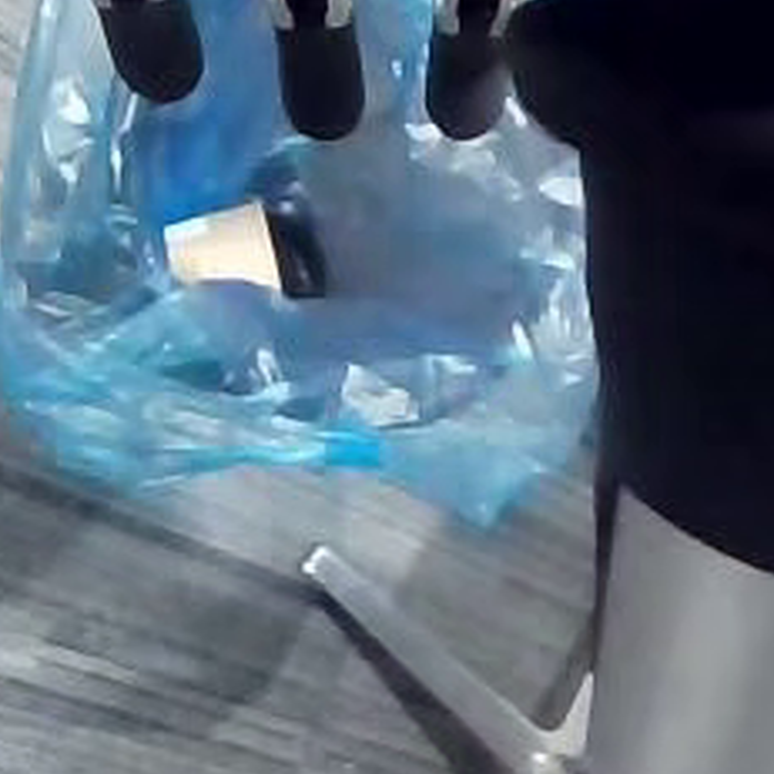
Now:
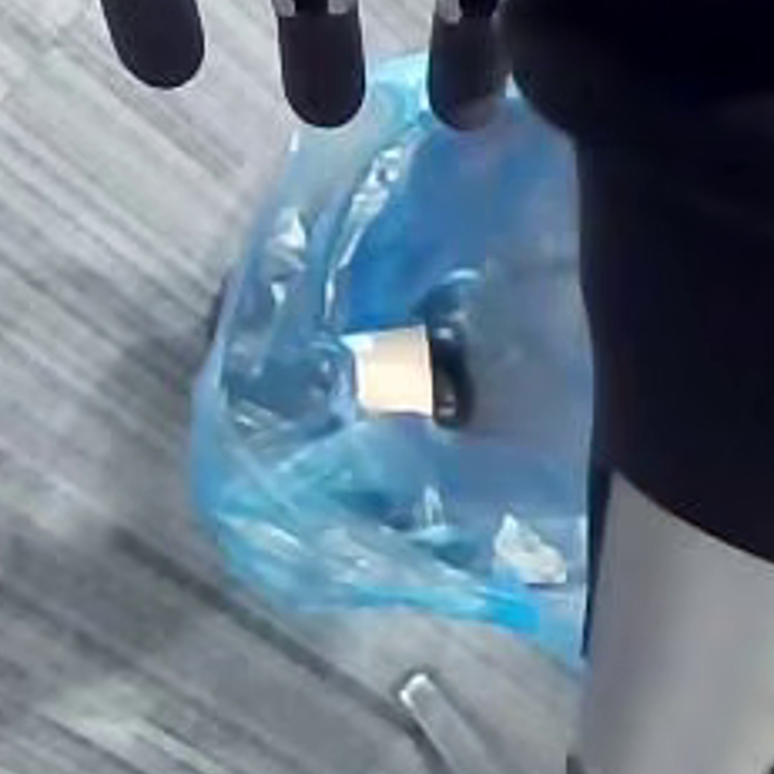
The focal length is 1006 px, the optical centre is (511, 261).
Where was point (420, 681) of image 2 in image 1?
[322, 555]
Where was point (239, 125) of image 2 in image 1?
[30, 22]
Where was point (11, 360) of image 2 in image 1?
out of view
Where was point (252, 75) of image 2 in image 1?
out of view
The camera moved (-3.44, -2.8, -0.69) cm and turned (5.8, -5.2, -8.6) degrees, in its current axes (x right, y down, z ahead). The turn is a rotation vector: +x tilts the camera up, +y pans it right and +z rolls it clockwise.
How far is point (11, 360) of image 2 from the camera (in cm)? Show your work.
Same point in image 1: out of view, so can't triangulate
Depth ~ 54.8 cm
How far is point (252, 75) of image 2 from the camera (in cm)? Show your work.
Same point in image 1: out of view, so can't triangulate
Depth ~ 61.4 cm
